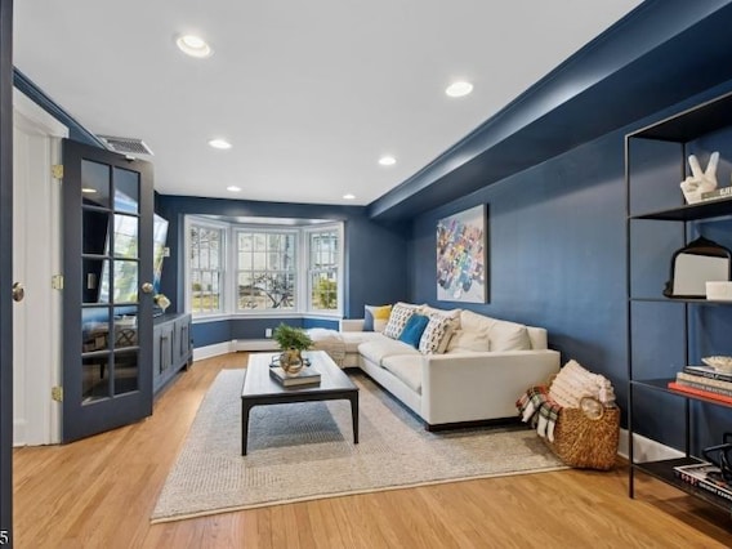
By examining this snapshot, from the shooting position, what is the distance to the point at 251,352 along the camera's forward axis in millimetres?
6203

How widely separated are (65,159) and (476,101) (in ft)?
9.27

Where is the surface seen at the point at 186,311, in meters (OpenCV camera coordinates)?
(-2.50, 0.51, 5.32)

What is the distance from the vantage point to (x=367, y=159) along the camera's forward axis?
382cm

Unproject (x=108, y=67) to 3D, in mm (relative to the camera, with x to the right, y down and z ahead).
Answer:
(-1457, -1171, 2150)

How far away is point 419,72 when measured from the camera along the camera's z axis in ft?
7.38

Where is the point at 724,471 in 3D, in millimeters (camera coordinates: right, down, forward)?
(1658, 910, 1879)

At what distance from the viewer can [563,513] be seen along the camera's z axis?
1957mm

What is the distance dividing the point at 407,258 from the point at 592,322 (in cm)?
357

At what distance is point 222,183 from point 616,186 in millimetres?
4032

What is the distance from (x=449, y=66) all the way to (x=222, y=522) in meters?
2.61

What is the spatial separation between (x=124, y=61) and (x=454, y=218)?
358cm

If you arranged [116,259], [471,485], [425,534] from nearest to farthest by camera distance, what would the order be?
[425,534] → [471,485] → [116,259]

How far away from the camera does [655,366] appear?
244 centimetres

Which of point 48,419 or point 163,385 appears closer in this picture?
point 48,419

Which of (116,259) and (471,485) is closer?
(471,485)

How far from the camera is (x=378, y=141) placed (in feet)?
10.9

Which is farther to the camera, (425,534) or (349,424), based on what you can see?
(349,424)

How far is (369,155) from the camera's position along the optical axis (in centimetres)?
370

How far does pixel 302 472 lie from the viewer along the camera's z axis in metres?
2.27

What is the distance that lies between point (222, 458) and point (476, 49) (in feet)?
9.11

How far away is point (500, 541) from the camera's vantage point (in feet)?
5.70

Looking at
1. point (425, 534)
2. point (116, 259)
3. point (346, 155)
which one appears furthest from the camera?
point (346, 155)
